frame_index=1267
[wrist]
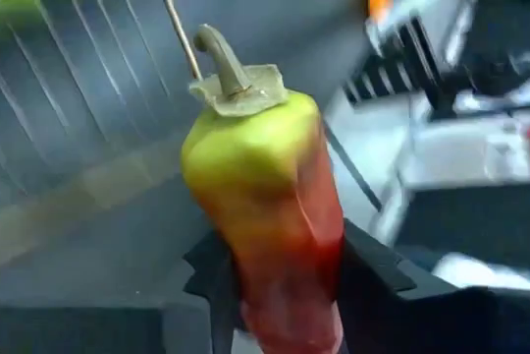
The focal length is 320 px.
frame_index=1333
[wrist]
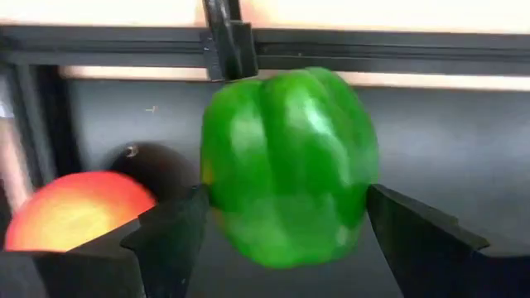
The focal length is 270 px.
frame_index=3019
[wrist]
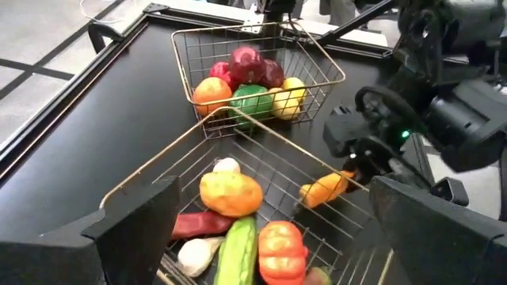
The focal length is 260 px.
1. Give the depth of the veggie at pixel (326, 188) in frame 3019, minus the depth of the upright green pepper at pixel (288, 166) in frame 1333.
28.6cm
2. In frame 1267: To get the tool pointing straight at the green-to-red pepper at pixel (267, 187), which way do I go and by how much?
0.7cm to the left; 2.9cm up
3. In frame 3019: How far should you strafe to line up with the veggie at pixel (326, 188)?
9.6cm to the right
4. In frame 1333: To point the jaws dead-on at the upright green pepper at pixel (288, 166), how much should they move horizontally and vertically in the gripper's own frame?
0.2cm to the left; 1.7cm up
